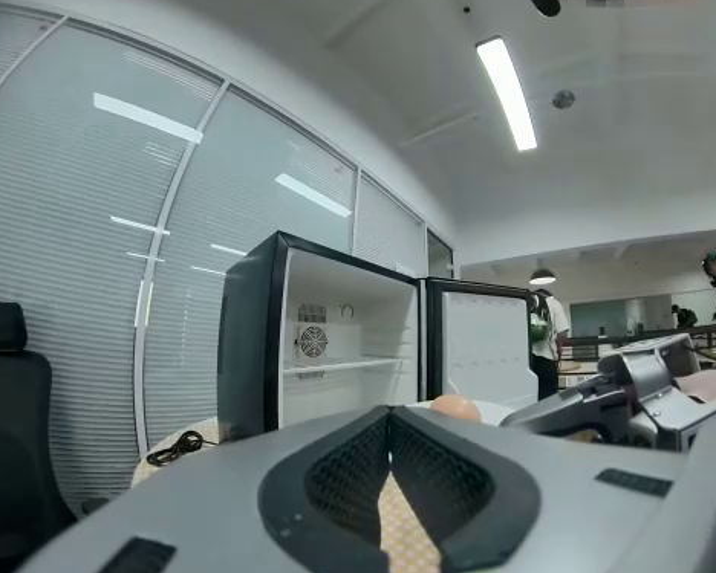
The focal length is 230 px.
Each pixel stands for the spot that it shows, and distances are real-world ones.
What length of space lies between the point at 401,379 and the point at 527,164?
11.860 ft

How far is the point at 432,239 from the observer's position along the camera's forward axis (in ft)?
9.020

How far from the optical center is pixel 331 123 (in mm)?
1625

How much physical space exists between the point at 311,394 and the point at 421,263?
6.545 feet

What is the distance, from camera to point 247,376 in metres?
0.362

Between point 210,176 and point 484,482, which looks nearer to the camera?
point 484,482

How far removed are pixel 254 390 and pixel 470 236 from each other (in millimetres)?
3420

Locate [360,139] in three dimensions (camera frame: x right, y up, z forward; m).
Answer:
(0.001, 1.298, 1.865)

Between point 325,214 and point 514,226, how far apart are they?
2.650 meters

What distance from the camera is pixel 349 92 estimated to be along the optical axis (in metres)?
1.836

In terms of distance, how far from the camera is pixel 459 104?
2.077 m

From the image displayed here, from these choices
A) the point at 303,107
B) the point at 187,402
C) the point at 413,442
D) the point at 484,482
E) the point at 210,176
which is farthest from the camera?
the point at 303,107

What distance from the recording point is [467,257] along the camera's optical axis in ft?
10.105

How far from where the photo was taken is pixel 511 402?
547 millimetres

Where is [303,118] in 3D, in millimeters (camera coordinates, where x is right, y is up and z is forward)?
(-399, 1180, 1428)

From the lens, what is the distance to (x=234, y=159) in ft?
3.497

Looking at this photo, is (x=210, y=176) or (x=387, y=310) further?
(x=210, y=176)
